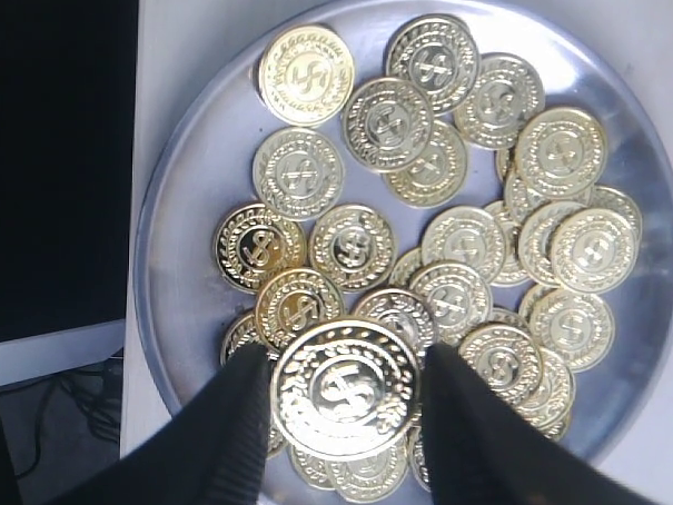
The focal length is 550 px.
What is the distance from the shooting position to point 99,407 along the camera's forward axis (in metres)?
0.913

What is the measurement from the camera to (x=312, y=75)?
189mm

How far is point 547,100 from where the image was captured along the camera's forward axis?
0.203m

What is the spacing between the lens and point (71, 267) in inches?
15.54

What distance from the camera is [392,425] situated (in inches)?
4.95

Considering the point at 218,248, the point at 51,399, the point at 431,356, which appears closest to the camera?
the point at 431,356

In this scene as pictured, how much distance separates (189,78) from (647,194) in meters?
0.175

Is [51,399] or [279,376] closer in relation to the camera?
[279,376]

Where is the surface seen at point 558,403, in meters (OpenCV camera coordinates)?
(0.087, 0.059, 0.217)

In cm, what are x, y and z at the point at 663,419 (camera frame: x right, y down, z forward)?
(13.7, 7.0, 23.3)

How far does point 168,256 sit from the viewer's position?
0.640 ft

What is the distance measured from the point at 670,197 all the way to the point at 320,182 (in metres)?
0.130

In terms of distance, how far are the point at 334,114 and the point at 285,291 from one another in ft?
0.221

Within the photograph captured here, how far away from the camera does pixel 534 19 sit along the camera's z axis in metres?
0.189

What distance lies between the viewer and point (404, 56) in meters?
0.194

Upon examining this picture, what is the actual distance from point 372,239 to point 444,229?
0.028 m

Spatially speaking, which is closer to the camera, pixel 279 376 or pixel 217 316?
pixel 279 376

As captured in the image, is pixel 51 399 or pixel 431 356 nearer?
pixel 431 356

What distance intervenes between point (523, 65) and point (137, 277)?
157 millimetres

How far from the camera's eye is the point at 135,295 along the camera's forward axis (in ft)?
0.628

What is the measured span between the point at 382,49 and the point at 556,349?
0.133 meters

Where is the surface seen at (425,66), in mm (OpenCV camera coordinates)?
(32, -67, 195)

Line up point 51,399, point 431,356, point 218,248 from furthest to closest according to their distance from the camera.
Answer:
point 51,399 → point 218,248 → point 431,356
